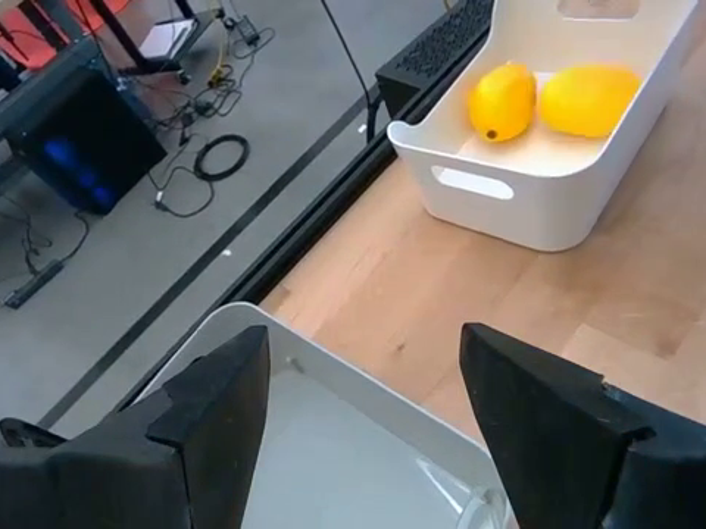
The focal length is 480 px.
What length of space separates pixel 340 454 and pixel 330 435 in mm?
14

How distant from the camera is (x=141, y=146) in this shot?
2.186m

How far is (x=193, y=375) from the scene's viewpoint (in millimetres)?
76

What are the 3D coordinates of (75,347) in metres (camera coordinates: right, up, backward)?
(-1.030, -0.309, -1.688)

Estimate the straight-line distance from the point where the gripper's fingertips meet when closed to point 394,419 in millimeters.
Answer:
170

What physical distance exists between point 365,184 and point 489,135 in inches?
4.29

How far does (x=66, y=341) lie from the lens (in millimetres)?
1730

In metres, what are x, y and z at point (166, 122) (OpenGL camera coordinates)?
(-0.977, 0.744, -2.433)

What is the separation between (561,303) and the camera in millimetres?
308

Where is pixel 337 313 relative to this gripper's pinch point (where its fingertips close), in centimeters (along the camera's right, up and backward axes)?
(-1.4, -1.7, -25.0)

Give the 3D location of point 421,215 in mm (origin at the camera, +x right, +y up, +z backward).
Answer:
(54, 40, -390)

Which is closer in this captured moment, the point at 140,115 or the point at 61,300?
the point at 61,300

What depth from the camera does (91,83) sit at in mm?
1932

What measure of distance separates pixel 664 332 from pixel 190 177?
6.800ft

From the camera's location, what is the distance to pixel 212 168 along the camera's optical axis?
2.082 m

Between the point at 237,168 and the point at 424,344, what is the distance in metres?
1.838

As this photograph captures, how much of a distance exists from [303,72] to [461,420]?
7.489 ft

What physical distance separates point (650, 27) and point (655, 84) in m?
0.086

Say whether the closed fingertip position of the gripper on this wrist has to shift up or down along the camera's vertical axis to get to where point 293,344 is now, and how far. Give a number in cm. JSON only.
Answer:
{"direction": "down", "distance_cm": 2.9}

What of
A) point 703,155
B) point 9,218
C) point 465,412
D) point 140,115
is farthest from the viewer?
point 9,218

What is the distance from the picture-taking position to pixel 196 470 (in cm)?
6.5

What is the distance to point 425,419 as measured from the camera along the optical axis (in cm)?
23.0

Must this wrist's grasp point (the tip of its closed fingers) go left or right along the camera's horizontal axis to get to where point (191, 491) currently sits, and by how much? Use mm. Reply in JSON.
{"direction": "left", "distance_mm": 24}

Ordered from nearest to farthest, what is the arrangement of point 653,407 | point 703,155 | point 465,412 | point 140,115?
point 653,407, point 465,412, point 703,155, point 140,115

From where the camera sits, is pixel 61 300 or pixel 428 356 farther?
pixel 61 300

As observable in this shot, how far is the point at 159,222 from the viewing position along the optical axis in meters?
1.977

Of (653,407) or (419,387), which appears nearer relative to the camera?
(653,407)
